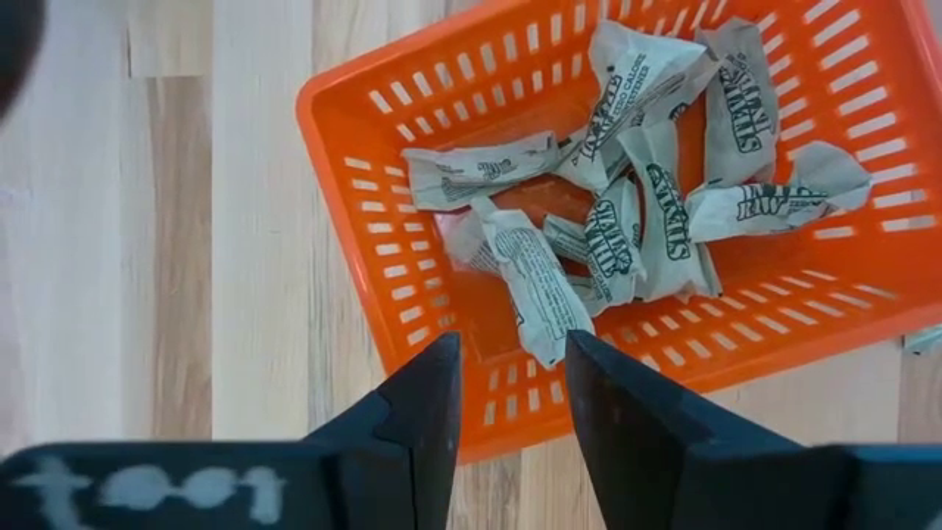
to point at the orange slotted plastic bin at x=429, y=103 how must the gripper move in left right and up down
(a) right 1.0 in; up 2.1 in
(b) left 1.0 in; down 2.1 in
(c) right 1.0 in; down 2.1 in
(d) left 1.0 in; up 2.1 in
d
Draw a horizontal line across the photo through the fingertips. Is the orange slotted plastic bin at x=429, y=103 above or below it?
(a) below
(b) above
b
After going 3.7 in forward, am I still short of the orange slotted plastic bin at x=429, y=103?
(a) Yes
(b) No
b
